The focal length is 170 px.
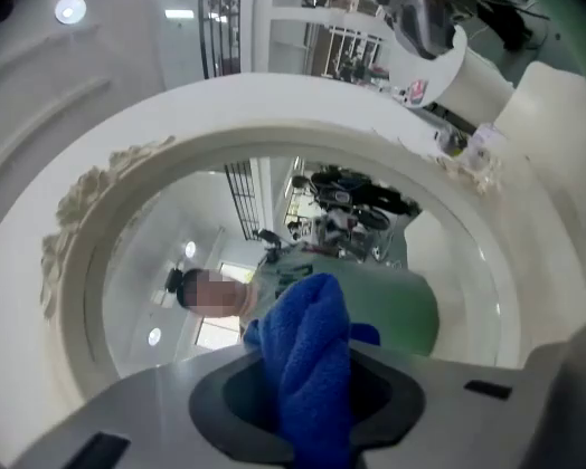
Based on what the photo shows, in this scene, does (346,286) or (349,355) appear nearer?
(349,355)

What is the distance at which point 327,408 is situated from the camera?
4.6 centimetres

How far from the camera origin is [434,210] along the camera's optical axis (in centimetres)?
24.8

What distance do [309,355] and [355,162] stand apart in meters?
0.318

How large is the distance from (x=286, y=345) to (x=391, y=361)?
0.167ft

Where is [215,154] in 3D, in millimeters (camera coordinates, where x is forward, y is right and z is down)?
(273, -135, -141)

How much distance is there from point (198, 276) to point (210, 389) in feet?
1.984

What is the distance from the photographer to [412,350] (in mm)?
395

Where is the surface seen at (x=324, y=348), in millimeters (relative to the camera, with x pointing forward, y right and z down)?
(67, 14, 53)

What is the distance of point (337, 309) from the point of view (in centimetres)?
8.1

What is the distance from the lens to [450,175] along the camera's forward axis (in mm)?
279

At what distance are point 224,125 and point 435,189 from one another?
371 mm

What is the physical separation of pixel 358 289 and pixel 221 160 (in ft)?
1.659

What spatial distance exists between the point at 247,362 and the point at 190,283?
0.586 meters

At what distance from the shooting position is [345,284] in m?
0.515

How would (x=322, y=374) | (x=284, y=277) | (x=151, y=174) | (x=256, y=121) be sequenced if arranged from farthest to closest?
1. (x=284, y=277)
2. (x=256, y=121)
3. (x=151, y=174)
4. (x=322, y=374)

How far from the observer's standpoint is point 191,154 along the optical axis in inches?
9.81

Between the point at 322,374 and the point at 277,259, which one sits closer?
the point at 322,374

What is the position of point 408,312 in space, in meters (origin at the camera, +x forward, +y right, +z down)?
(0.443, 0.376, 0.246)

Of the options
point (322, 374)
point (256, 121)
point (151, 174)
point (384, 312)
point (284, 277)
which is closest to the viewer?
point (322, 374)

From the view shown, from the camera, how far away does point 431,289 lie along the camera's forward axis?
48.3 centimetres

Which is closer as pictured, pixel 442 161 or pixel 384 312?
pixel 442 161

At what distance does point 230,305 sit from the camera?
1.847 feet
